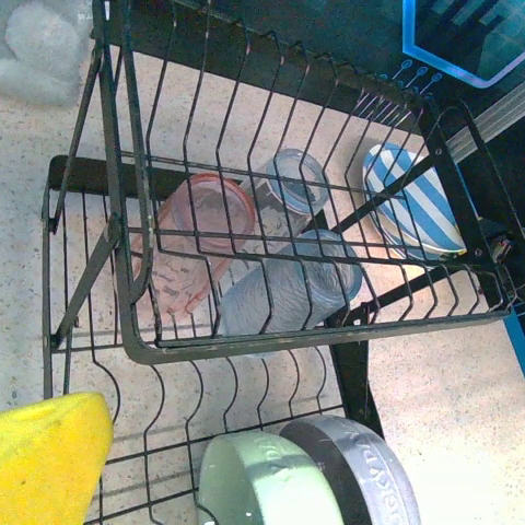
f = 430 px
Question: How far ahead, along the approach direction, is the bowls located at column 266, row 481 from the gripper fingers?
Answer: Still 0.099 m.

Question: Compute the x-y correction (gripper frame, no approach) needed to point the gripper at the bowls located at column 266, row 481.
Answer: You'd move 0.032 m left and 0.161 m down.

